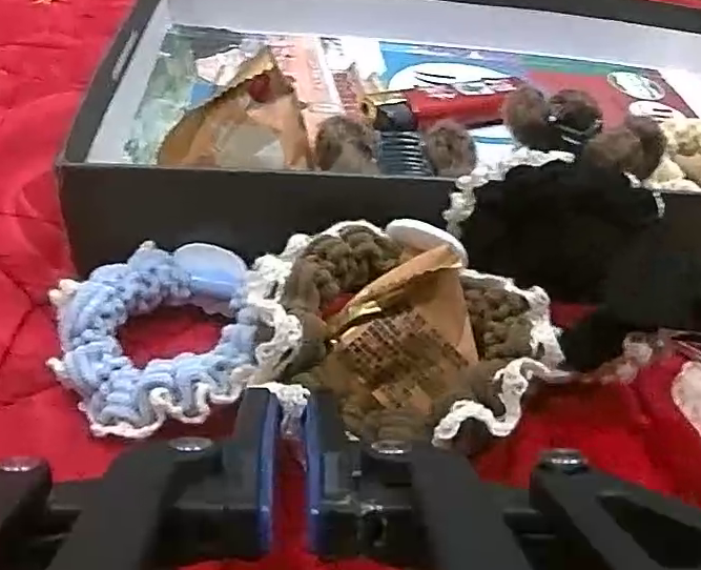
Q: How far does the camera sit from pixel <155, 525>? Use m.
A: 0.082
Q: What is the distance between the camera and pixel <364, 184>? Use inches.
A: 8.5
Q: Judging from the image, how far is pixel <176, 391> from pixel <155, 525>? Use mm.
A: 95
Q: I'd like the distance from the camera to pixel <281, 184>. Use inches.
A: 8.5
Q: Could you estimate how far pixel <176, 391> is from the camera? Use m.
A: 0.176
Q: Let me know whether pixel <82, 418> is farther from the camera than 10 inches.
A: no
